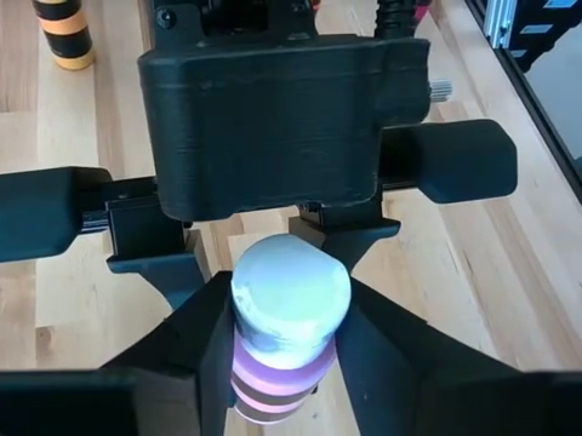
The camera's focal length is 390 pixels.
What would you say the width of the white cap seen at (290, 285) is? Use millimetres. 26 millimetres.
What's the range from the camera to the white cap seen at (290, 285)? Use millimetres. 89 millimetres.
